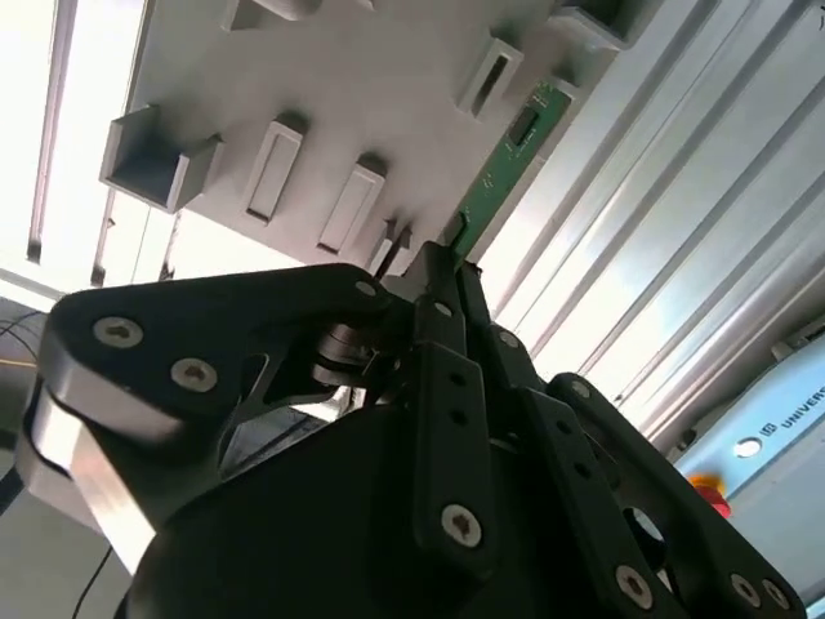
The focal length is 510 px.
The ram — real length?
The longest measurement of the ram is around 56 mm.
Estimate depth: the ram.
The ram appears at a camera distance of 158 mm.
